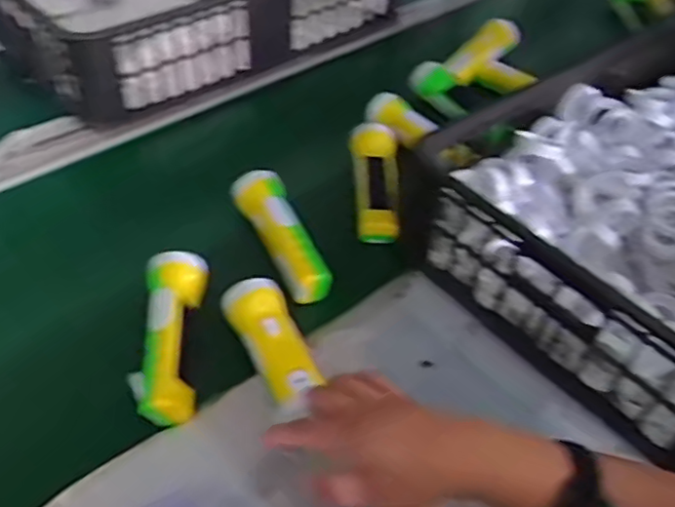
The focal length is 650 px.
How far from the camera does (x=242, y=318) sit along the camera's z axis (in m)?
0.60

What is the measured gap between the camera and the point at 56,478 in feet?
3.64

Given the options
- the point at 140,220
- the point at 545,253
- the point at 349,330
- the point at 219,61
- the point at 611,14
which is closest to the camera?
the point at 545,253

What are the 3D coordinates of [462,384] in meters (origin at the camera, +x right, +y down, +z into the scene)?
(0.118, 0.123, 0.607)

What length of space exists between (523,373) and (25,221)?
762 mm

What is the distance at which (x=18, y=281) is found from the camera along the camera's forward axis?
1.01 meters

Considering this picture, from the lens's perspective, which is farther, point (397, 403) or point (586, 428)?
point (586, 428)

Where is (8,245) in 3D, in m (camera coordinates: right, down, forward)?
(-0.502, -0.013, 0.986)

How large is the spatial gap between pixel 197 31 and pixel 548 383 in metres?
0.62

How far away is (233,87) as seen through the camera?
0.97 metres

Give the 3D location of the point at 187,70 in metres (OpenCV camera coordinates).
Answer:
(-0.203, -0.248, 0.878)

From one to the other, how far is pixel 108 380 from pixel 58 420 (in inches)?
4.09

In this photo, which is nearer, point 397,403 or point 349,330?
point 397,403

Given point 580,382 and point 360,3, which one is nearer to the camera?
point 580,382

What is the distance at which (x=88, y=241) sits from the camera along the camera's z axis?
3.316 feet

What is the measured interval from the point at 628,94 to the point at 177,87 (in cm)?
59.3

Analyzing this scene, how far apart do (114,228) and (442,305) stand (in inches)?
22.55

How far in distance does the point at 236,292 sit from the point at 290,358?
8.6 centimetres

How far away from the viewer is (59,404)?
1.09 meters

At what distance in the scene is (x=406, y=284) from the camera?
0.68 metres

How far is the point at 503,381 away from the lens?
0.60m

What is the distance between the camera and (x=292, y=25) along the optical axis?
95.6 cm

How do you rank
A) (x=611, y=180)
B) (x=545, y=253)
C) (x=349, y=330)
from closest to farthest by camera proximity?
1. (x=545, y=253)
2. (x=349, y=330)
3. (x=611, y=180)
